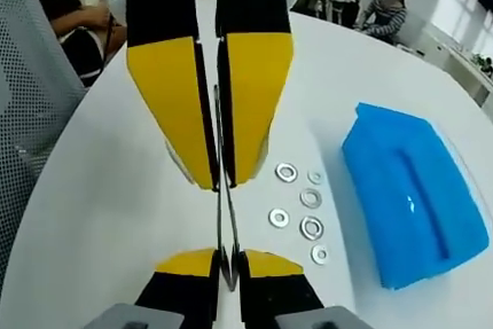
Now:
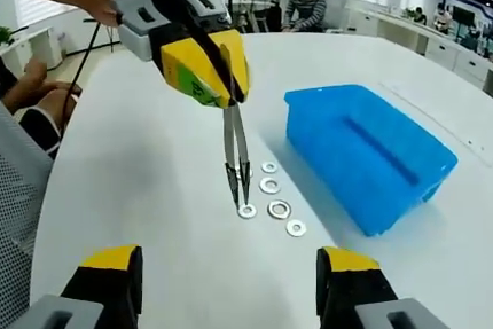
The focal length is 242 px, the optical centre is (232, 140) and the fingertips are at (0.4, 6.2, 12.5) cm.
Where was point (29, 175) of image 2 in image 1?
[54, 96]
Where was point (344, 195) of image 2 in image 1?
[380, 237]
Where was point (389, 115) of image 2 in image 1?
[445, 166]
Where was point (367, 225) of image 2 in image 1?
[388, 275]
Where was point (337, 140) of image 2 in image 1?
[389, 173]
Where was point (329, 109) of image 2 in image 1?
[393, 136]
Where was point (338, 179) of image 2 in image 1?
[377, 216]
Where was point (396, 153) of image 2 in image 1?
[436, 209]
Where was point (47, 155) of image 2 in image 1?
[80, 80]
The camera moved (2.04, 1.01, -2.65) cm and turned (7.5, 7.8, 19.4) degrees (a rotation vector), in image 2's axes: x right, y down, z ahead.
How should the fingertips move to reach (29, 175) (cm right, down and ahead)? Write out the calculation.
Match in image 1: (54, 96)
Lens distortion: too large to triangulate
Depth by eye ≈ 20.1 cm
Right of the camera ≈ -23.0 cm
Down from the camera ≈ 4.0 cm
From the fingertips = (right, down, depth) - fingertips = (-23.0, 4.0, 20.1) - (0.4, 6.2, 12.5) = (-23.4, -2.2, 7.6) cm
Would closing now pinch that exact spot? no
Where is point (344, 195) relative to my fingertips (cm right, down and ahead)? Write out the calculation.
Match in image 1: (380, 237)
Lens distortion: too large to triangulate
Depth by eye ≈ 18.4 cm
Right of the camera ≈ 9.4 cm
Down from the camera ≈ 4.6 cm
From the fingertips = (right, down, depth) - fingertips = (9.4, 4.6, 18.4) - (0.4, 6.2, 12.5) = (9.0, -1.6, 5.9) cm
Would closing now pinch that exact spot? no
